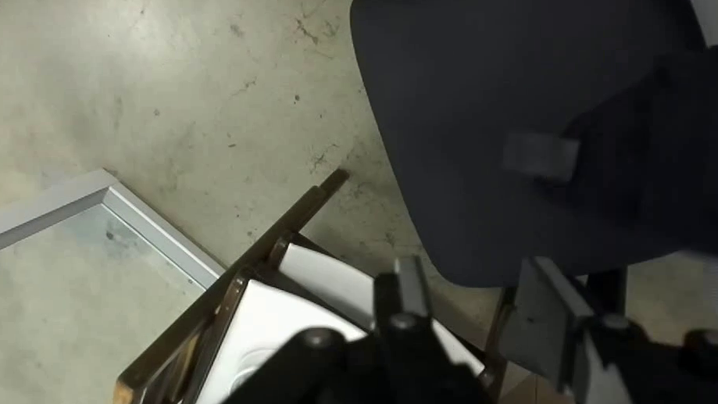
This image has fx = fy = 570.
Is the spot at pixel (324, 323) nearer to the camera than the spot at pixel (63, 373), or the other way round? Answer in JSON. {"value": "spot at pixel (324, 323)"}
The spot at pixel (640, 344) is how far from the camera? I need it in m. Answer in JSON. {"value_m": 0.12}
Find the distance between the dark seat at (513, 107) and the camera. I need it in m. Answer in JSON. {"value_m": 0.84}
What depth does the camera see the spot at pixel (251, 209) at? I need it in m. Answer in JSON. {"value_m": 1.81}
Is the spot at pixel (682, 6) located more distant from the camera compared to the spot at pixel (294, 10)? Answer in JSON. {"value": false}
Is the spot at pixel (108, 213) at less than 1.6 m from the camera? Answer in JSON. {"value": false}
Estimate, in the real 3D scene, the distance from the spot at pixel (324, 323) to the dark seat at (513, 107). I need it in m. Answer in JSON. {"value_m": 0.46}
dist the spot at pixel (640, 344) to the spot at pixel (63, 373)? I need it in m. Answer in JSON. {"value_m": 2.46}
